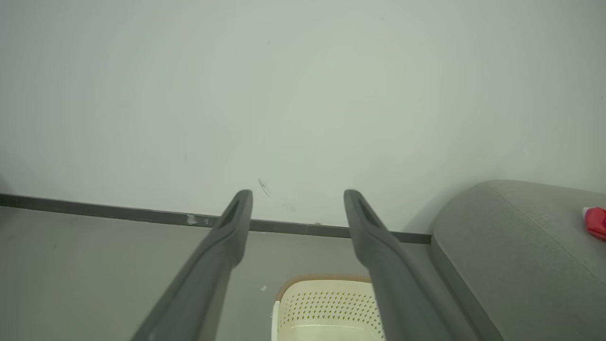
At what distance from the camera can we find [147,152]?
54.7cm

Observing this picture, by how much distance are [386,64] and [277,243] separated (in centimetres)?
52.7

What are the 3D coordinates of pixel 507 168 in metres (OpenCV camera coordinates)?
(0.591, 0.010, 0.644)

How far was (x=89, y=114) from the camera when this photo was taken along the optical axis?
48.4cm

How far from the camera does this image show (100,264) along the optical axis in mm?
501

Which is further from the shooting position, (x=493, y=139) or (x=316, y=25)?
(x=493, y=139)

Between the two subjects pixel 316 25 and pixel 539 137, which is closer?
pixel 316 25

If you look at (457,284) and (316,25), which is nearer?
(316,25)

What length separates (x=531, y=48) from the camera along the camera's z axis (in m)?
0.462

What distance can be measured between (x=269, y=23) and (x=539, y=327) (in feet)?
2.460

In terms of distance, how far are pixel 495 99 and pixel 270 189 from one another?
1.963 ft

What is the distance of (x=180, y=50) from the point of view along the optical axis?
1.407ft

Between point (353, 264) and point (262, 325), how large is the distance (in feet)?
0.963

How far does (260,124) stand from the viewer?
1.727 ft

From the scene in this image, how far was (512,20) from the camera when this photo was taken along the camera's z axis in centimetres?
42.7

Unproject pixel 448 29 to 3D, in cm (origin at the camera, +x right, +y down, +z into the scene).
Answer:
(28.3, -26.4, 43.3)

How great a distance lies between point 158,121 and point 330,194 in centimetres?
46.5

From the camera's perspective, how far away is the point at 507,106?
1.763ft

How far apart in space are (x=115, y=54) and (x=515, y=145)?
0.963 meters

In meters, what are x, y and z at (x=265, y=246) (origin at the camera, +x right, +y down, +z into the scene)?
(-0.100, 0.226, 0.639)

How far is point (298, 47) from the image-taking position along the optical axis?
43.9cm
